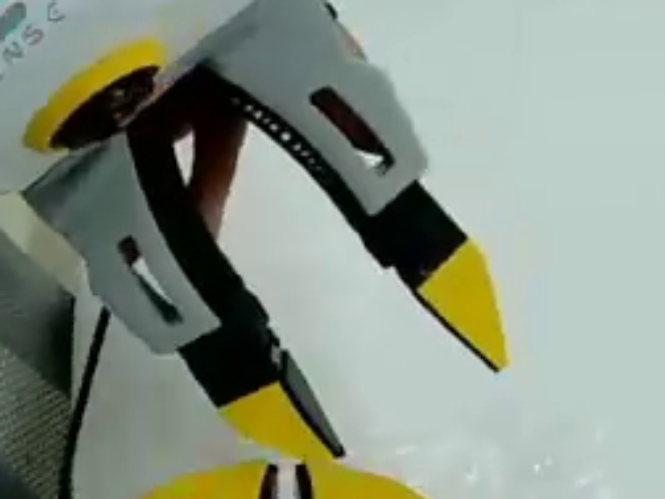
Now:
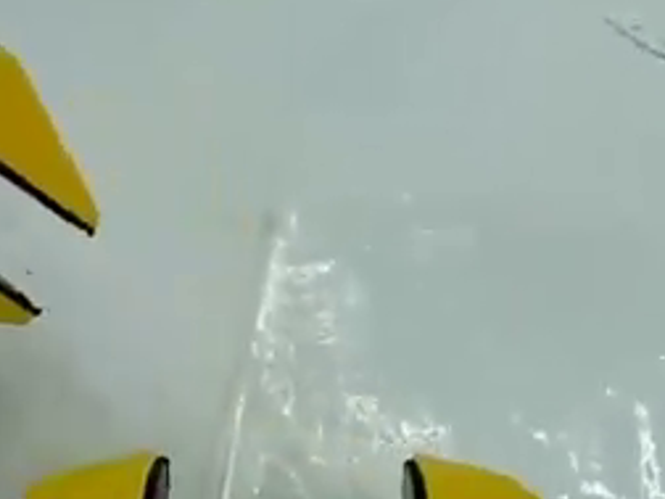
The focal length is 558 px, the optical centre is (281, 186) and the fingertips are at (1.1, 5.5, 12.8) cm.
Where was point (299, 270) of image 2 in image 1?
[574, 481]
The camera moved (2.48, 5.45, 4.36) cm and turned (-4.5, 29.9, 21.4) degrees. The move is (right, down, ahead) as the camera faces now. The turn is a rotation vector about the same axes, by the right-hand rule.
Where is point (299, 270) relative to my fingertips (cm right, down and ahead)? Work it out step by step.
Match in image 1: (574, 481)
Lens distortion: too large to triangulate
Estimated depth ≈ 19.1 cm
Right of the camera = (x - centre x) × depth / focal length = (299 - 281) × 19.1 / 558 = 0.6 cm
Down from the camera = (y - centre y) × depth / focal length = (270 - 186) × 19.1 / 558 = 2.9 cm
Offset = (right, down, depth) - fingertips = (0.6, 2.9, 19.1) - (1.1, 5.5, 12.8) = (-0.5, -2.6, 6.3) cm
If I closed now, would that point be between the fingertips? no
